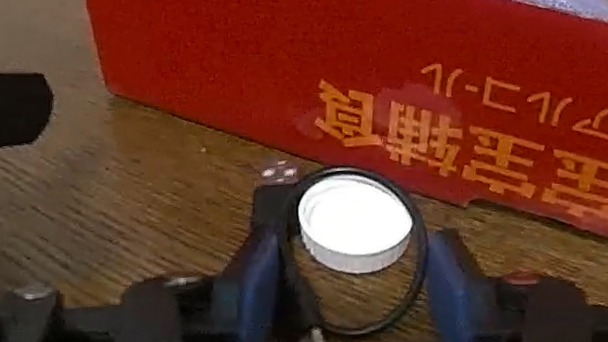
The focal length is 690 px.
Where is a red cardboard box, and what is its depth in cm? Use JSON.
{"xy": [446, 64], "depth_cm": 16.6}
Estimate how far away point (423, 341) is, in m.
0.160
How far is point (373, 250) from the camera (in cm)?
17.2
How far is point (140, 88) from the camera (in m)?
0.227
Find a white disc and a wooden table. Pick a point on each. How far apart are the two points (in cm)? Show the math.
White disc: pixel (355, 229), depth ≈ 17.7 cm
Wooden table: pixel (27, 17), depth ≈ 28.9 cm
Gap across the image ≈ 16.3 cm
Depth gap = 28.9 − 17.7 = 11.2 cm
Distance = √(gap across the image² + depth gap²) = √(16.3² + 11.2²) = 19.8 cm
